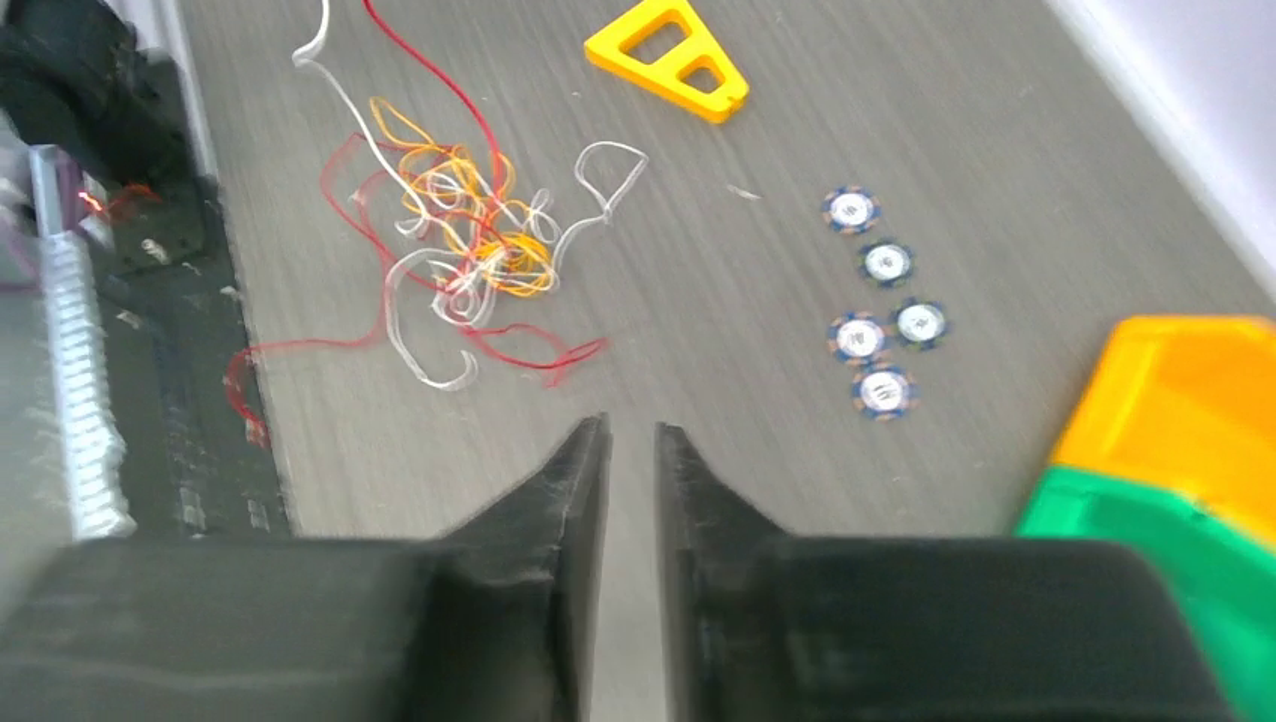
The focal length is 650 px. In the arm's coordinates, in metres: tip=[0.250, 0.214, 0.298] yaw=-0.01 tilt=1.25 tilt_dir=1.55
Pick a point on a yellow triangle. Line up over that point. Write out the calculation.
Yellow triangle: at (658, 75)
Where the gripper would land: (623, 547)
Offset right in the picture: about 0.023 m
Offset up in the picture: about 0.358 m
Picture right, in the arm's axes = (cos(yaw), sin(yaw)) = (cos(-0.01), sin(-0.01)) = (1.000, -0.010)
Picture up, in the arm's axes = (-sin(yaw), cos(yaw)) = (0.010, 1.000)
Move = offset right * picture right + offset up * picture up = 0.023 * (1.000, -0.010) + 0.358 * (0.010, 1.000) = (0.027, 0.358) m
Goal = tip + move = (0.250, 0.214) + (0.027, 0.358) = (0.277, 0.572) m
Distance to move = sqrt(0.027^2 + 0.358^2) = 0.359 m
Already lined up (within 0.02 m)? 0.359 >= 0.02, so no
